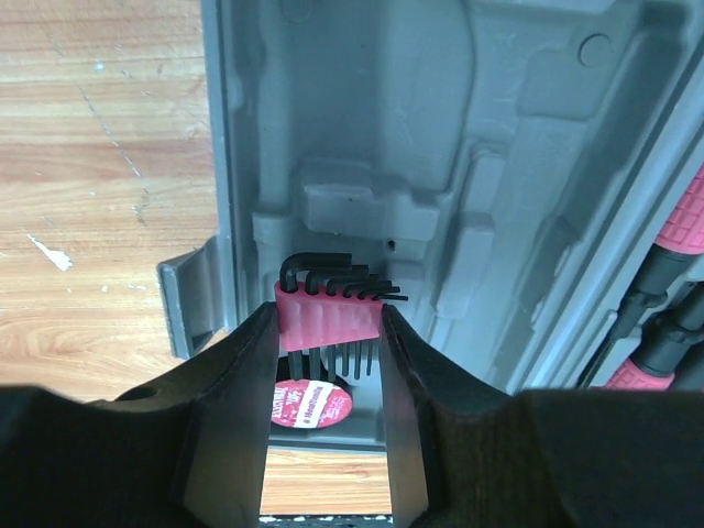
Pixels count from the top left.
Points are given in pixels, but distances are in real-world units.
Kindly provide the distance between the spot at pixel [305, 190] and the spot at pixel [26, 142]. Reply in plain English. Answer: As the crow flies, the spot at pixel [305, 190] to the spot at pixel [26, 142] is 9.4 cm.
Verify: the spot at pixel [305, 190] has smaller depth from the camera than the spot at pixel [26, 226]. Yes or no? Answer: yes
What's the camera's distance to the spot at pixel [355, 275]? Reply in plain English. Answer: Relative to the camera, the spot at pixel [355, 275] sits at a depth of 13.7 cm.
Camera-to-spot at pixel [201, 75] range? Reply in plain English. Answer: The spot at pixel [201, 75] appears at a camera distance of 12.6 cm.
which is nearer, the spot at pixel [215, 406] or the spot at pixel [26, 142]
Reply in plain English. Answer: For the spot at pixel [215, 406] versus the spot at pixel [26, 142], closer to the camera is the spot at pixel [215, 406].
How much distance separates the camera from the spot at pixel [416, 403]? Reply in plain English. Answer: The camera is separated from the spot at pixel [416, 403] by 6.9 cm.
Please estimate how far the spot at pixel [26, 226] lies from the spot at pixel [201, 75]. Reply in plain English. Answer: The real-world distance between the spot at pixel [26, 226] and the spot at pixel [201, 75] is approximately 9.3 cm.
